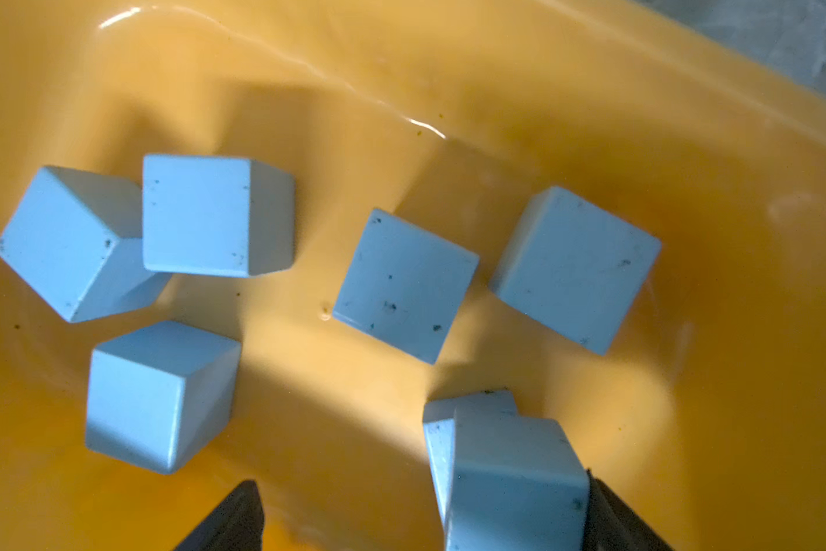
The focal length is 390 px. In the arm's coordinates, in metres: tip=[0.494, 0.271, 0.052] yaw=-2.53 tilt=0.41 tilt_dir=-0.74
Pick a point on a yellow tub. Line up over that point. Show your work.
Yellow tub: at (749, 114)
Spot straight below the gripper: (420, 453)
Offset right in the picture ≈ 0.058 m
Offset up in the picture ≈ 0.079 m
Picture right, in the arm's axes = (cos(yaw), sin(yaw)) = (cos(-2.53), sin(-2.53)) = (-0.819, -0.574)
Picture up, in the arm's axes = (-sin(yaw), cos(yaw)) = (0.574, -0.819)
Move = offset right · picture right + offset up · picture up = 0.058 · (-0.819, -0.574) + 0.079 · (0.574, -0.819) = (-0.002, -0.098) m
Target = tip + move = (0.494, 0.271) + (-0.002, -0.098) = (0.492, 0.173) m
Length of the move = √((-0.002)² + (-0.098)²) = 0.098 m
Lined up to begin with (within 0.02 m)? 0.098 ≥ 0.02, so no
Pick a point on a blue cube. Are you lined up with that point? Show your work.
Blue cube: at (513, 509)
Spot straight below the gripper: (420, 453)
Offset right in the picture ≈ 0.022 m
Offset up in the picture ≈ 0.005 m (measured in the arm's xy plane; from this camera angle, the point appears below the landing spot)
Picture right, in the arm's axes = (cos(yaw), sin(yaw)) = (cos(-2.53), sin(-2.53)) = (-0.819, -0.574)
Picture up, in the arm's axes = (-sin(yaw), cos(yaw)) = (0.574, -0.819)
Move = offset right · picture right + offset up · picture up = 0.022 · (-0.819, -0.574) + 0.005 · (0.574, -0.819) = (-0.015, -0.017) m
Target = tip + move = (0.494, 0.271) + (-0.015, -0.017) = (0.479, 0.254) m
Length of the move = √((-0.015)² + (-0.017)²) = 0.023 m
Lined up (within 0.02 m)? 0.023 ≥ 0.02, so no
